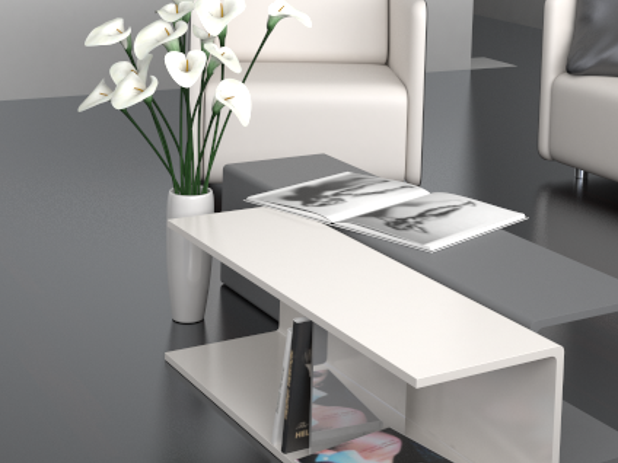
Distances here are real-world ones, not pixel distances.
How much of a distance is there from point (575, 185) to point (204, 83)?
6.38ft

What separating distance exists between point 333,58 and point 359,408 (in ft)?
7.60

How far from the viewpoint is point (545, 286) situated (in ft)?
8.13

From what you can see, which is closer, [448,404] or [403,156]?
[448,404]

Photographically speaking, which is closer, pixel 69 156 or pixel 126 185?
pixel 126 185

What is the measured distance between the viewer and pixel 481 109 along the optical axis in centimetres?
572

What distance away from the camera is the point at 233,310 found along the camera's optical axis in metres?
3.25

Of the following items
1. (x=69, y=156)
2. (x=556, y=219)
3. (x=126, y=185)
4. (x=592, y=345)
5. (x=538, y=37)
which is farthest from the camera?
(x=538, y=37)

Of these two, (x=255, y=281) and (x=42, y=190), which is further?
(x=42, y=190)

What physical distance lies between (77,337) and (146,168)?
5.20 ft

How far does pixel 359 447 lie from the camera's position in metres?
2.44

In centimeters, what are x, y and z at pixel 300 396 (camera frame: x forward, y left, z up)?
(246, 1, -29)

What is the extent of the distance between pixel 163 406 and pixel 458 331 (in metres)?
0.74

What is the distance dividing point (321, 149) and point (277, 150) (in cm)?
14

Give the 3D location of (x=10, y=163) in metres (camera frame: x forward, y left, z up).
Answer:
(4.62, 1.04, 0.24)

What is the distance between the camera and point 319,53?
460cm

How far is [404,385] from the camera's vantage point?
8.32 ft

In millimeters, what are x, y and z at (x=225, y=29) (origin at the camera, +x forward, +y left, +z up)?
(2871, 190, 449)

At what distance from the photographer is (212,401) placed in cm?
275

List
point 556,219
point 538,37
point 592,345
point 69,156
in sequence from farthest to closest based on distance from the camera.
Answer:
1. point 538,37
2. point 69,156
3. point 556,219
4. point 592,345

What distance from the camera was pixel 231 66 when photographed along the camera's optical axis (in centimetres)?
283

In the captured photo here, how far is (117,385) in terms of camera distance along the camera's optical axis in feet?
9.26

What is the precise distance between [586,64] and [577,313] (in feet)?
7.17
